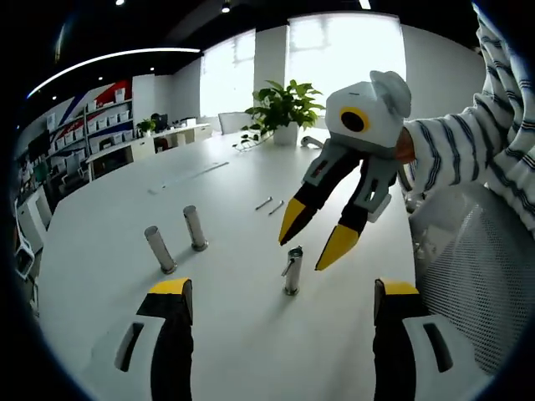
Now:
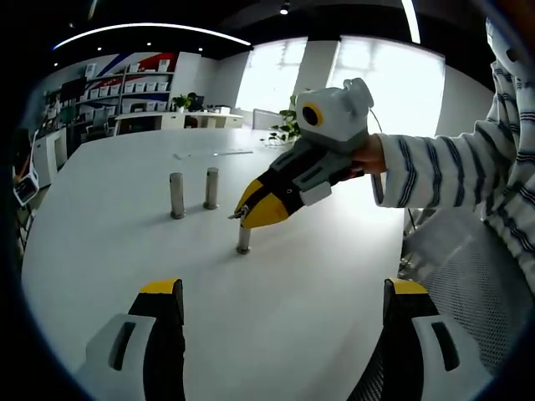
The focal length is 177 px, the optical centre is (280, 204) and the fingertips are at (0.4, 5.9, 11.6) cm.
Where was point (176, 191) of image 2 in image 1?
[157, 245]
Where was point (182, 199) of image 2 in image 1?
[166, 250]
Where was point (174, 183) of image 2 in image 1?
[152, 240]
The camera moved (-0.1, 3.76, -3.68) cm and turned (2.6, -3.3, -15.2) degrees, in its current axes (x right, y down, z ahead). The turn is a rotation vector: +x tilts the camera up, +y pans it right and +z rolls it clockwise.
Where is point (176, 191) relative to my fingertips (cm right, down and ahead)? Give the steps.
Match in image 1: (157, 245)
Lens distortion: too large to triangulate
Estimated depth ≈ 21.1 cm
Right of the camera ≈ -14.1 cm
Down from the camera ≈ -1.8 cm
From the fingertips = (right, down, depth) − fingertips = (-14.1, -1.8, 21.1) − (0.4, 5.9, 11.6) = (-14.5, -7.7, 9.5) cm
Between the fingers? no
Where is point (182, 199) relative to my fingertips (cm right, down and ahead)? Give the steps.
Match in image 1: (166, 250)
Lens distortion: too large to triangulate
Estimated depth ≈ 22.6 cm
Right of the camera ≈ -14.0 cm
Down from the camera ≈ -0.7 cm
From the fingertips = (right, down, depth) − fingertips = (-14.0, -0.7, 22.6) − (0.4, 5.9, 11.6) = (-14.4, -6.6, 11.0) cm
Between the fingers? no
